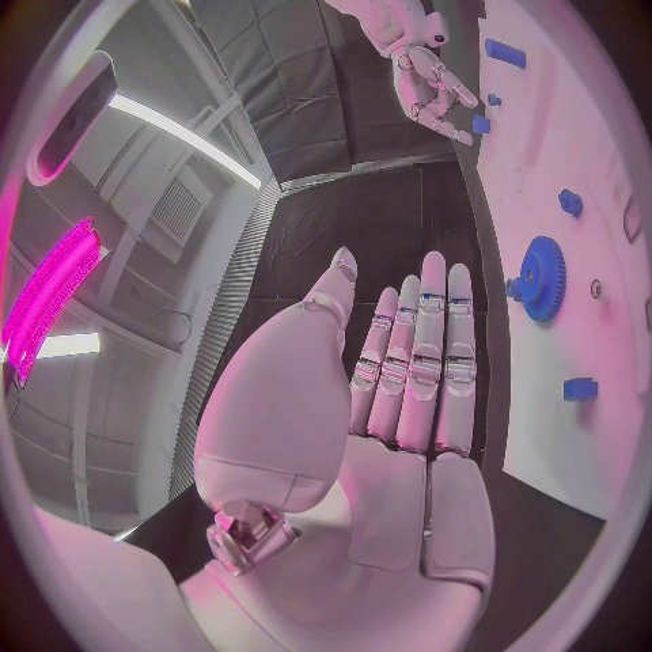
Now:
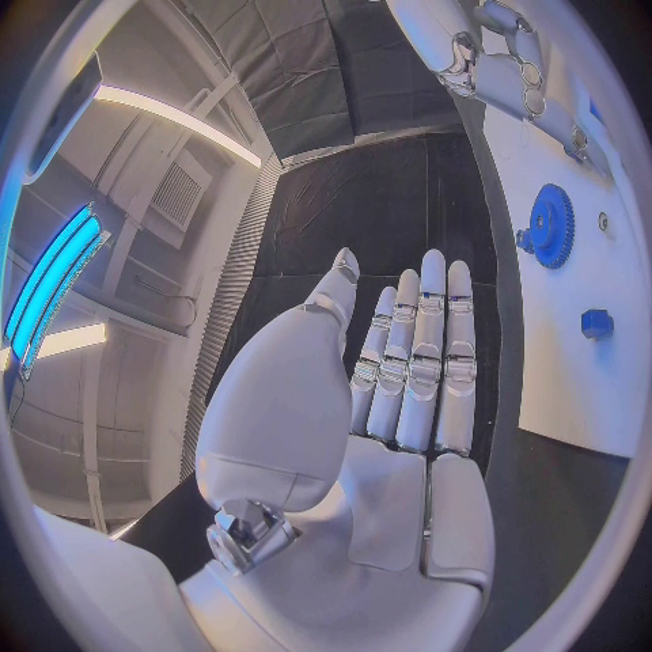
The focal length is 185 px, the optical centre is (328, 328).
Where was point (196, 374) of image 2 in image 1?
[188, 391]
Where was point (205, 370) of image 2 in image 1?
[198, 388]
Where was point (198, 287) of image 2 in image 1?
[194, 303]
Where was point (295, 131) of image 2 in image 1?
[295, 156]
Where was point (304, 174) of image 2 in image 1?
[302, 199]
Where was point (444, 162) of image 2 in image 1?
[438, 191]
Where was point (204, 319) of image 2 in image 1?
[198, 337]
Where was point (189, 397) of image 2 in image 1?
[180, 414]
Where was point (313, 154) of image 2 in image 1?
[311, 179]
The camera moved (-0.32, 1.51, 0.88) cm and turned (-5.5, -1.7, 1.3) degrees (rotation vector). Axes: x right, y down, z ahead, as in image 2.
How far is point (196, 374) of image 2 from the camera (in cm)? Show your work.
In image 1: (188, 391)
Lens distortion: too large to triangulate
Depth by eye ≈ 144.0 cm
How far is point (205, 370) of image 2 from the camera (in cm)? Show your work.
In image 1: (198, 388)
Lens distortion: too large to triangulate
Depth by eye ≈ 135.6 cm
